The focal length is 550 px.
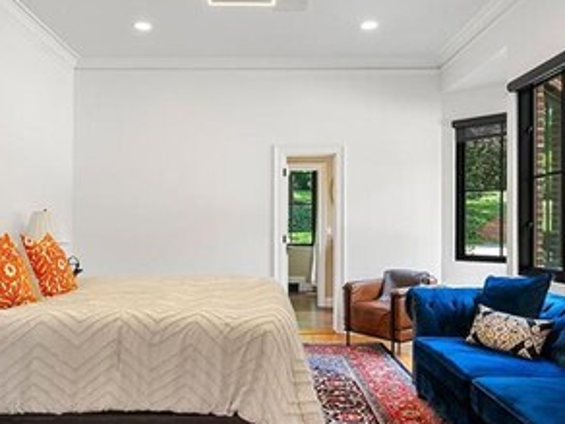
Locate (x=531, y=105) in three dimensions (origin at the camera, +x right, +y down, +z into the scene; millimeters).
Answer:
(1866, -798, 4310)

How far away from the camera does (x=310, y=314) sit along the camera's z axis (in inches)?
282

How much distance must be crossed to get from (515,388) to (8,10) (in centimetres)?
433

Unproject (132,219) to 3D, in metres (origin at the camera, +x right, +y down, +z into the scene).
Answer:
(-1.61, 0.09, 5.83)

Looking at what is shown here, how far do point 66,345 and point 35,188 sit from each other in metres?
2.99

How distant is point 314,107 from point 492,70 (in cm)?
177

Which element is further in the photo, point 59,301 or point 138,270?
point 138,270

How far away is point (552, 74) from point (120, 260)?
4.31 meters

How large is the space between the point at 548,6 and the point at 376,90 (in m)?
2.34

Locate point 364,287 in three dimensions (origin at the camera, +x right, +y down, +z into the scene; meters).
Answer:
(0.78, 0.74, 5.38)

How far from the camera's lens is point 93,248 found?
5.80m

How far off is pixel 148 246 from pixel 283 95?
2.16 meters

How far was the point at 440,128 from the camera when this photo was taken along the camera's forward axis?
6.01 meters

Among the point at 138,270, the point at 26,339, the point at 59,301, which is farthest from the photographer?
the point at 138,270

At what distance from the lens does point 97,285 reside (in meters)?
3.83

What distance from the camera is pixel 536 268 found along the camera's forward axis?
4.22m

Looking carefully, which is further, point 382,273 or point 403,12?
point 382,273

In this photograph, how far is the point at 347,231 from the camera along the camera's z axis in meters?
5.97

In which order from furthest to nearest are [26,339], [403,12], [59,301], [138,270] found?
1. [138,270]
2. [403,12]
3. [59,301]
4. [26,339]

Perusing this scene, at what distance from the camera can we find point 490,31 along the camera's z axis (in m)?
4.74

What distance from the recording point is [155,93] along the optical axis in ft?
19.2

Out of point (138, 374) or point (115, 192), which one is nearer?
point (138, 374)

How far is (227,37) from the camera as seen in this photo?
5.21 metres
